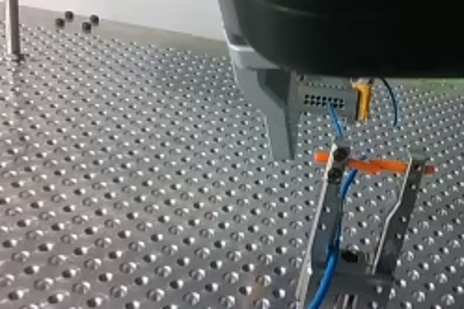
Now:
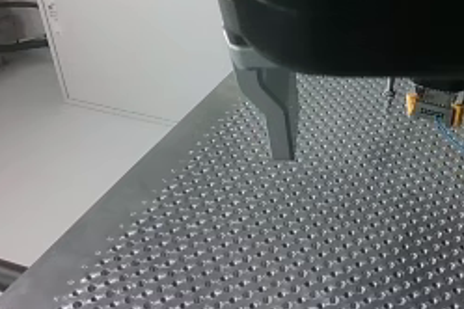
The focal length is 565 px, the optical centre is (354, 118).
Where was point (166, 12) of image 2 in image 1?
out of view
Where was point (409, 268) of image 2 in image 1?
out of view
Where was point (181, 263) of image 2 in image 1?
out of view
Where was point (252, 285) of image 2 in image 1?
out of view
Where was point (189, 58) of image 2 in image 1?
out of view
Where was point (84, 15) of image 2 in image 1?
out of view
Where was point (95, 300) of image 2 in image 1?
out of view
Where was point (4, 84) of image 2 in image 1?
out of view
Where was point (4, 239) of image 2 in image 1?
out of view
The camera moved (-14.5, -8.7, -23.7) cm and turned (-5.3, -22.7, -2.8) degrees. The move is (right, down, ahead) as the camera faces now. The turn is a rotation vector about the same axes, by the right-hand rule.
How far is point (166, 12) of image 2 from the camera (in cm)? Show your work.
Match in image 1: out of view, so can't triangulate
Estimated depth: about 172.8 cm
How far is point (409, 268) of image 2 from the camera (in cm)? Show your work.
Match in image 1: out of view, so can't triangulate
Estimated depth: about 57.8 cm
